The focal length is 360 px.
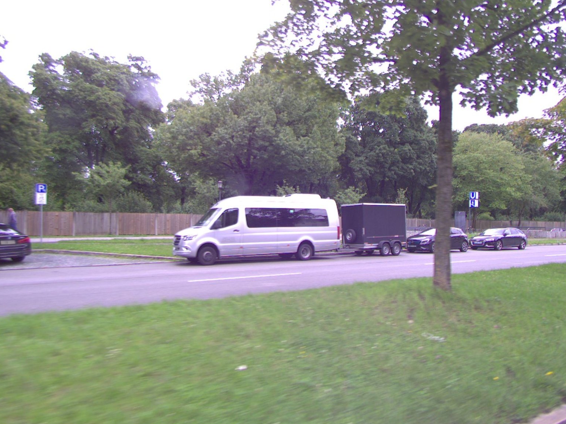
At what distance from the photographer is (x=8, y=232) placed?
42.8 feet

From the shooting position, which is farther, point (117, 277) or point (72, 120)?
point (72, 120)

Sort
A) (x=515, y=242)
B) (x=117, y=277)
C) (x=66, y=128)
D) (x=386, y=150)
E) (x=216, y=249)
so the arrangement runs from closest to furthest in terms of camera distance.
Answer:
(x=117, y=277) < (x=216, y=249) < (x=515, y=242) < (x=66, y=128) < (x=386, y=150)

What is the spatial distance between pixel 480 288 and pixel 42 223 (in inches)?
1181

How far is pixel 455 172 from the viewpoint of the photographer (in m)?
56.3

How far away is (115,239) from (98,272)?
958 centimetres

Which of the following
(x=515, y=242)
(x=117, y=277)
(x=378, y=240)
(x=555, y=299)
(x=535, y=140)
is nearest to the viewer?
(x=555, y=299)

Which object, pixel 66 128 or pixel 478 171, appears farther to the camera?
pixel 478 171

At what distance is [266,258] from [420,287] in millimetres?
9438

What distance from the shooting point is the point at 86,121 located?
30923 millimetres

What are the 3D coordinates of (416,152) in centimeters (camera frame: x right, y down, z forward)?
(1820, -774, 4941)

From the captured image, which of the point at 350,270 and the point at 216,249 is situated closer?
the point at 350,270

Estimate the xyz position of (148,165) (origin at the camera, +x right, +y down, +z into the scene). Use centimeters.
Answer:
(-1264, -421, 3425)

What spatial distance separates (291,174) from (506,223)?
51.9m

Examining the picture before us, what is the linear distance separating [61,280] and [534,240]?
33.4 metres

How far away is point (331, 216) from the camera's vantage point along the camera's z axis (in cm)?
1649

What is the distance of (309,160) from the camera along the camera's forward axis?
2351cm

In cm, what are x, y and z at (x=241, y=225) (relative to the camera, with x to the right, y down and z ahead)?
(-162, 53, 1416)

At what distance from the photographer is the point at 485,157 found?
150ft

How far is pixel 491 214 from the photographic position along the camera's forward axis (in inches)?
2553

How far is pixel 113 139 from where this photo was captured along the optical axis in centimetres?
3608

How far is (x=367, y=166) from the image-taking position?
4587cm

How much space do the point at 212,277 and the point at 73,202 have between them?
2959cm
